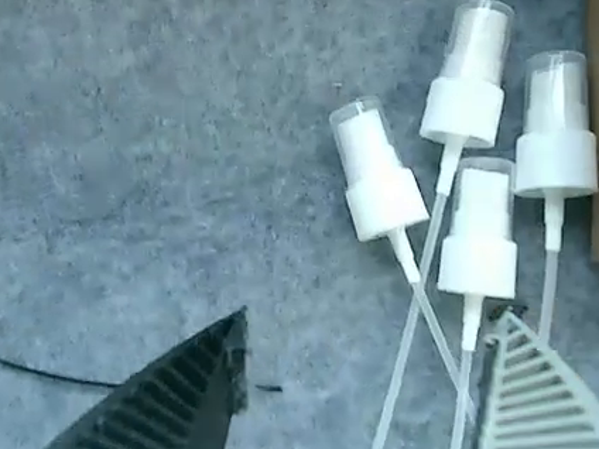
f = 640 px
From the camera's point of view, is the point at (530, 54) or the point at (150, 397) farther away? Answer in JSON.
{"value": "point at (530, 54)"}
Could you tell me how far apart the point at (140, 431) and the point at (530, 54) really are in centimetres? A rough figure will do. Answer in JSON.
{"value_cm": 17}
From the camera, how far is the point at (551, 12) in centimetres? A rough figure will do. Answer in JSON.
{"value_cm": 21}
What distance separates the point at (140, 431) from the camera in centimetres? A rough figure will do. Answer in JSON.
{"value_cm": 10}
